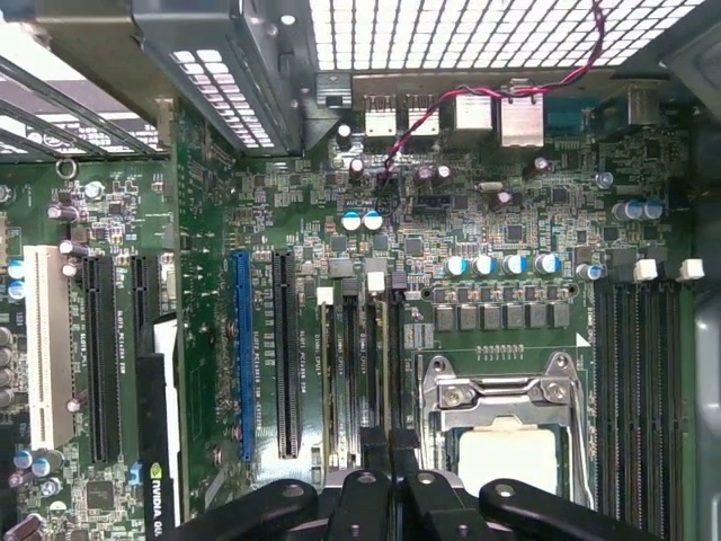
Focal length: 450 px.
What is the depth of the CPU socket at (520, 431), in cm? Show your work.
Physical size ~ 7.2 cm
Edges: (424, 435), (585, 429)
Size in the image = sqrt((585 - 424)**2 + (435 - 429)**2) = 161 px
Distance = focal length * physical size / size in the image = 450 * 7.2 / 161 = 20.1 cm
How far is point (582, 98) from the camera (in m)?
0.19
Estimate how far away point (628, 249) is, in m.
0.19
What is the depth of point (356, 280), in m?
0.18
